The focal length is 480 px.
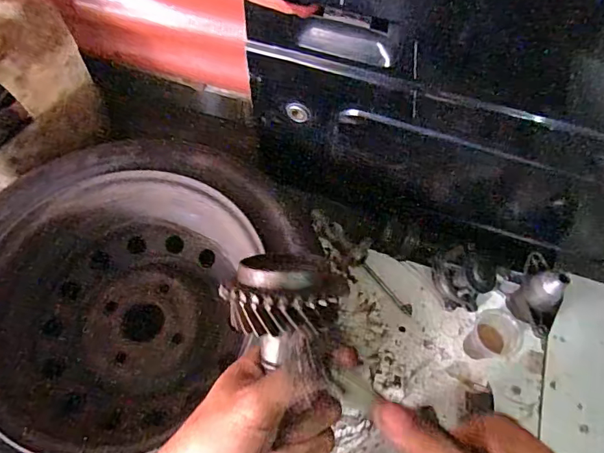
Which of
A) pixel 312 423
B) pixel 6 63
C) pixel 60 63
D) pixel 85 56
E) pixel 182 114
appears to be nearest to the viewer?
pixel 312 423

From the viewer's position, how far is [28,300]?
66.0 centimetres

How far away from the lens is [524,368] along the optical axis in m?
0.77

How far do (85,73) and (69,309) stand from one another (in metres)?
0.39

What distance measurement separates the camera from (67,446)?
0.62 meters

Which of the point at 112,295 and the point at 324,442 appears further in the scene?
the point at 112,295

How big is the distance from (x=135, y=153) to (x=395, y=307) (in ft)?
1.57

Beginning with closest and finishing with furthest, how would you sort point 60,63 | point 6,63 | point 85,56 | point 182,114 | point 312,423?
point 312,423 < point 6,63 < point 60,63 < point 85,56 < point 182,114

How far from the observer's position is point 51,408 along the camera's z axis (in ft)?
2.06

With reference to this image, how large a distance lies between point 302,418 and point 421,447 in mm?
97

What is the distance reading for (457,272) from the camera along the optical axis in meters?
0.81

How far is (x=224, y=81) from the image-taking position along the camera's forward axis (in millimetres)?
883

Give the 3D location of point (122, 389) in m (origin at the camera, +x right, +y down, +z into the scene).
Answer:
(-0.255, 0.232, 0.687)

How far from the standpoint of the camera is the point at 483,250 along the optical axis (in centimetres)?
80.5

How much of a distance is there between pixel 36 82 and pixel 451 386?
766 millimetres

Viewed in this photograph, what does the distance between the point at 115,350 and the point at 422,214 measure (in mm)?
521

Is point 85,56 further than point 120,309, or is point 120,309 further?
point 85,56

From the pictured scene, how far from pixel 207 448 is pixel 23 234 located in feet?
1.78

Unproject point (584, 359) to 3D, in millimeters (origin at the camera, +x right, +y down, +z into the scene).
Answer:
(443, 209, 761)

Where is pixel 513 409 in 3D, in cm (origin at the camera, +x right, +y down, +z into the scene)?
(31.8, 27.4, 72.8)

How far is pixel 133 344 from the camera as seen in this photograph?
717 millimetres

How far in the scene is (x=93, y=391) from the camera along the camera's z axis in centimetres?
66.7
